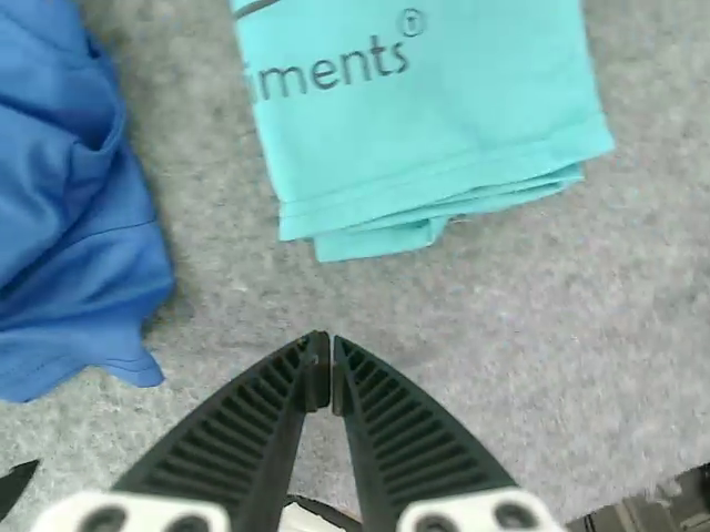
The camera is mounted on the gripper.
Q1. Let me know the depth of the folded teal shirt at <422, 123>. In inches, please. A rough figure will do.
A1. 9 inches

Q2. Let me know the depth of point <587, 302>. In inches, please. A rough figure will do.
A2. 10 inches

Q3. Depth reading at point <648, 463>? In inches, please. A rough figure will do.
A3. 11 inches

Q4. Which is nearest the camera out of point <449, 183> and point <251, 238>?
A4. point <449, 183>

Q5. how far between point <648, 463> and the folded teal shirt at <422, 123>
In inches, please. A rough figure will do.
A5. 9 inches

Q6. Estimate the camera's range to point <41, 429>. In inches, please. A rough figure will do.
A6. 11 inches

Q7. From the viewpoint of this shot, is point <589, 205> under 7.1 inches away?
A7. no

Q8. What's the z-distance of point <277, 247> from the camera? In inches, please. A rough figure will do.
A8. 10 inches

